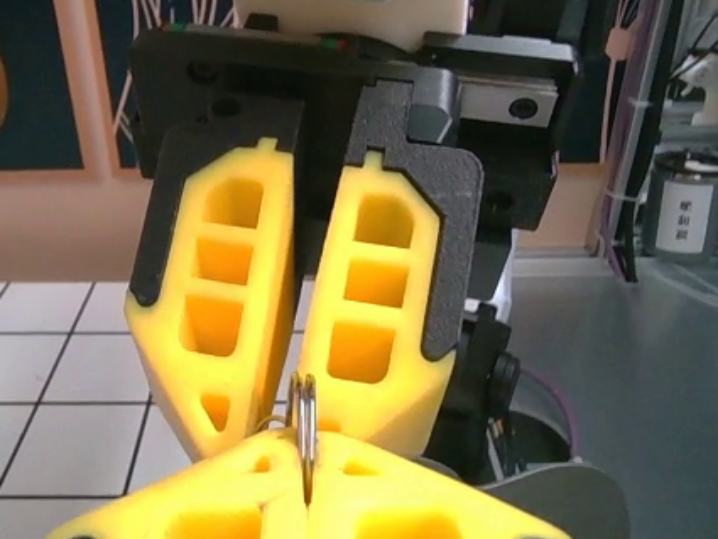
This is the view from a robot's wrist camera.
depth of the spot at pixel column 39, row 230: 76.8 cm
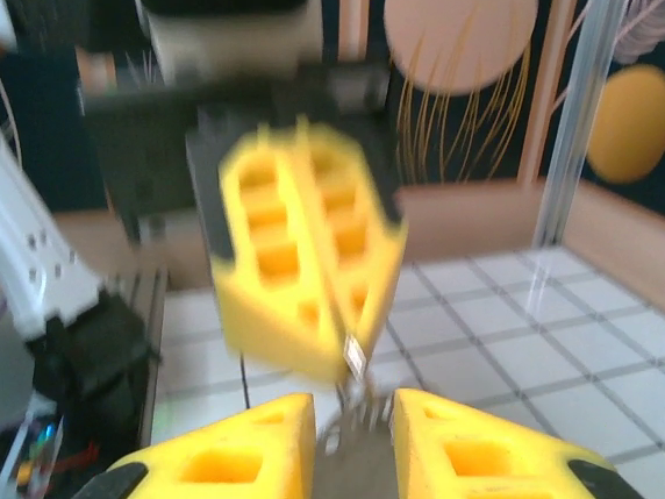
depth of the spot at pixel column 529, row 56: 74.9 cm
